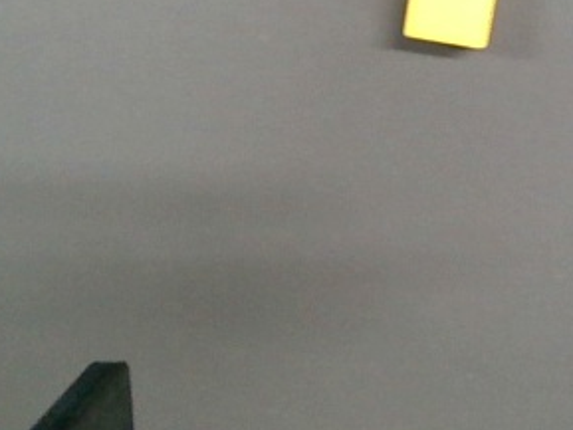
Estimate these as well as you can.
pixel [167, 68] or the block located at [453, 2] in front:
block located at [453, 2]
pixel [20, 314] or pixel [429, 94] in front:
pixel [429, 94]
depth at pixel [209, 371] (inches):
23.8
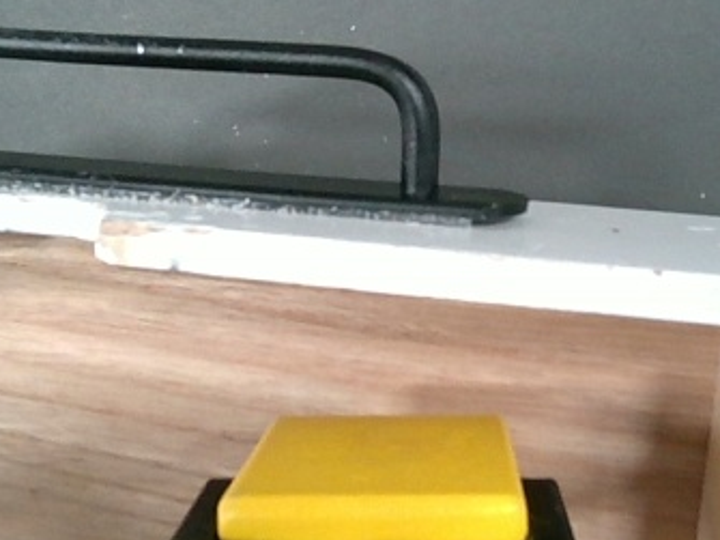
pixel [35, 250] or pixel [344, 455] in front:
pixel [344, 455]
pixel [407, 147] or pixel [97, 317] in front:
pixel [407, 147]
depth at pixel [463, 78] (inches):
12.4
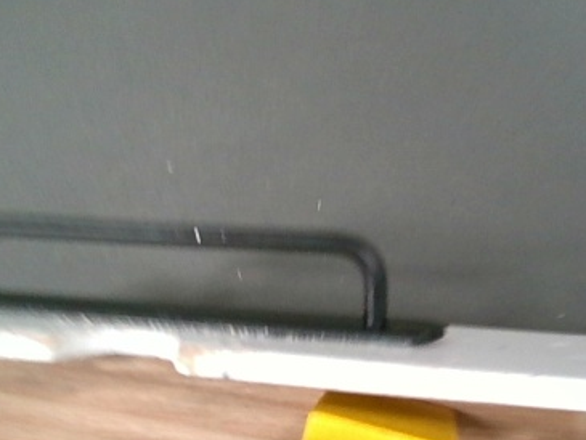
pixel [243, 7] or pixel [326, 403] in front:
pixel [326, 403]
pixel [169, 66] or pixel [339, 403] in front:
pixel [339, 403]
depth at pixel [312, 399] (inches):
9.5
